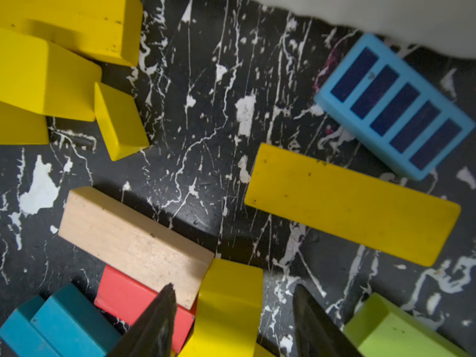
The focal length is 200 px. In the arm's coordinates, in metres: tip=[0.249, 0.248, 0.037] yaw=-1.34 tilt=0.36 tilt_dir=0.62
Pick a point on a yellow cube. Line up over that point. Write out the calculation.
Yellow cube: pixel (44, 79)
Going straight down, the gripper lands at: (236, 295)
Offset right in the image ≈ -0.085 m
Offset up in the image ≈ 0.091 m
Image right, in the arm's axes = (cos(yaw), sin(yaw)) = (cos(-1.34), sin(-1.34)) = (0.229, -0.973)
Image up, in the arm's axes = (-sin(yaw), cos(yaw)) = (0.973, 0.229)
Move = offset right × image right + offset up × image up = -0.085 × (0.229, -0.973) + 0.091 × (0.973, 0.229) = (0.069, 0.104) m
Target = tip + move = (0.249, 0.248) + (0.069, 0.104) = (0.318, 0.352) m
Length of the move = √(0.069² + 0.104²) = 0.125 m
Lined up already (within 0.02 m)? 0.125 ≥ 0.02, so no
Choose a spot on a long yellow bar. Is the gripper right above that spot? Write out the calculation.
Long yellow bar: pixel (381, 214)
Going straight down, the gripper lands at: (236, 295)
Offset right in the image ≈ 0.065 m
Offset up in the image ≈ 0.037 m
Image right, in the arm's axes = (cos(yaw), sin(yaw)) = (cos(-1.34), sin(-1.34)) = (0.229, -0.973)
Image up, in the arm's axes = (-sin(yaw), cos(yaw)) = (0.973, 0.229)
Move = offset right × image right + offset up × image up = 0.065 × (0.229, -0.973) + 0.037 × (0.973, 0.229) = (0.051, -0.055) m
Target = tip + move = (0.249, 0.248) + (0.051, -0.055) = (0.300, 0.193) m
Length of the move = √(0.051² + (-0.055)²) = 0.075 m
Lined up (within 0.02 m)? 0.075 ≥ 0.02, so no
